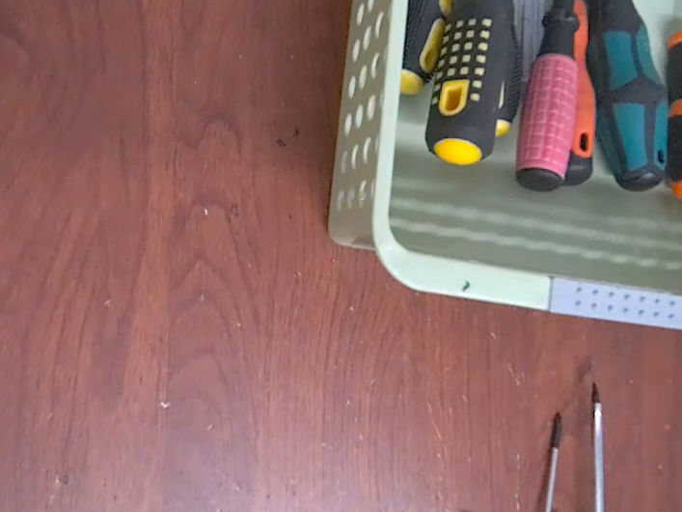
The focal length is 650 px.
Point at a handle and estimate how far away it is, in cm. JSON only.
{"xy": [475, 78], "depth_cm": 26.5}
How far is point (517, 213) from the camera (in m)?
0.309
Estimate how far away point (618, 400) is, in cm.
31.3
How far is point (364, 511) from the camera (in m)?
0.278
